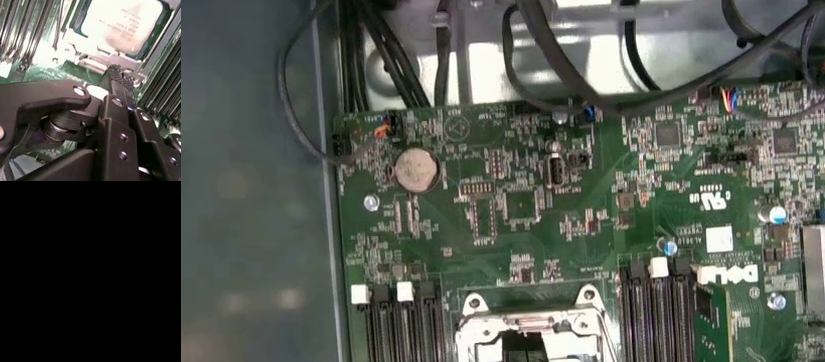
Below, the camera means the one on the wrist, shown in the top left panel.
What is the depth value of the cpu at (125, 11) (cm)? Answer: 16.5
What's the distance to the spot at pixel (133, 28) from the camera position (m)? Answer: 0.170
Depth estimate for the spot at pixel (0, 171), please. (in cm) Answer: 7.3
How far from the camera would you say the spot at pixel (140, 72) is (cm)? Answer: 18.9
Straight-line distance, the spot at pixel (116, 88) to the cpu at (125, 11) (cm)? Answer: 5.6
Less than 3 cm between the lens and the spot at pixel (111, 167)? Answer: Nope
